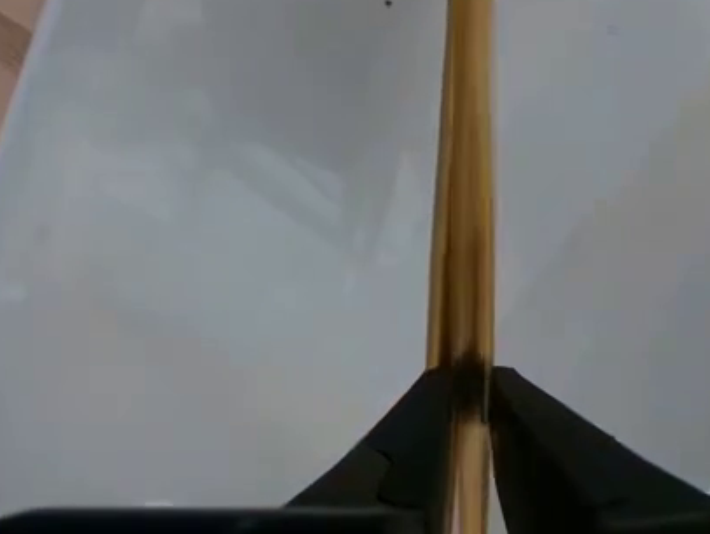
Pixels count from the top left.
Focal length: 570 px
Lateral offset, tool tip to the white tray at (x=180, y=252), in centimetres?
Close to 7.3 cm to the left.
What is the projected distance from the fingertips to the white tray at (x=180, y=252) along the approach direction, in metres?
Approx. 0.046 m.
